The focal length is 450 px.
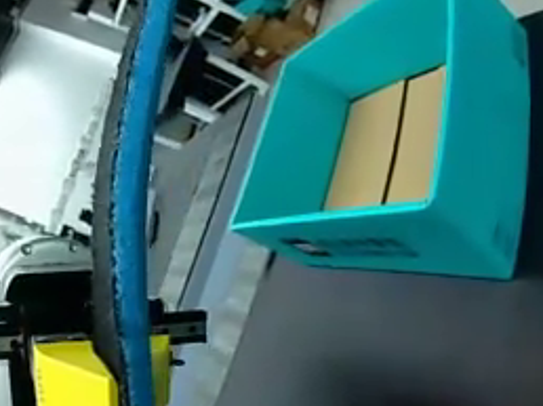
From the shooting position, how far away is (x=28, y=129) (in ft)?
13.466

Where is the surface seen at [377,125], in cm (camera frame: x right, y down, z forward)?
(16.3, -12.0, 65.3)

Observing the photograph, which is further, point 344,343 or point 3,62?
point 3,62

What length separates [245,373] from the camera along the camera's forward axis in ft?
2.252

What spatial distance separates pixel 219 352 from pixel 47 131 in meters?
4.182

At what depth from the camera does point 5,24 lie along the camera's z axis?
157.83 inches

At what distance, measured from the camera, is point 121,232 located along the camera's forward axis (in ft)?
0.268

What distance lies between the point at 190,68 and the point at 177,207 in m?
2.124

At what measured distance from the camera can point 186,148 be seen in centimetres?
184.3

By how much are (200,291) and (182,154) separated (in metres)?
0.859

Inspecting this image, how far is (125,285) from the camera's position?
0.082m

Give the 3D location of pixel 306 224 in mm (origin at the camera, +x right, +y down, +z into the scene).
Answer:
(36, 21, 463)

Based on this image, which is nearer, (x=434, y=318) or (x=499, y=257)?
(x=499, y=257)

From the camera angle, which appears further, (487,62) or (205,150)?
(205,150)

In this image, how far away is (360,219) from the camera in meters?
0.387

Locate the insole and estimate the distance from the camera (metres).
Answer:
(137,240), 0.083 metres

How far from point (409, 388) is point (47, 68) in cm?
489.7

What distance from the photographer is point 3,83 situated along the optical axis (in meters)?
4.024
